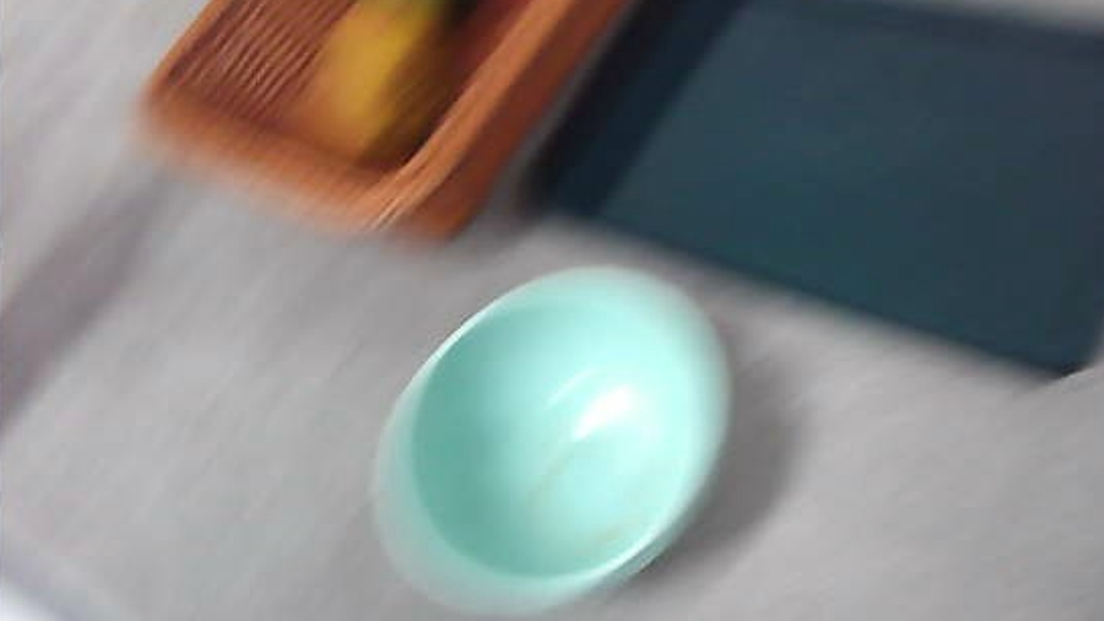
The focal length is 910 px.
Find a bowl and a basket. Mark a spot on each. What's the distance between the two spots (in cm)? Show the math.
Bowl: pixel (553, 439), depth ≈ 37.9 cm
Basket: pixel (469, 155), depth ≈ 41.2 cm
Offset across the image ≈ 13.4 cm
Depth offset = 41.2 − 37.9 = 3.3 cm
Total distance = √(offset across the image² + depth offset²) = √(13.4² + 3.3²) = 13.8 cm
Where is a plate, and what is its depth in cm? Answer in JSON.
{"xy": [883, 159], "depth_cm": 39.7}
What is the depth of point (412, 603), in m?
0.374
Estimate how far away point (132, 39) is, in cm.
58.5
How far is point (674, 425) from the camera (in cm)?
35.0
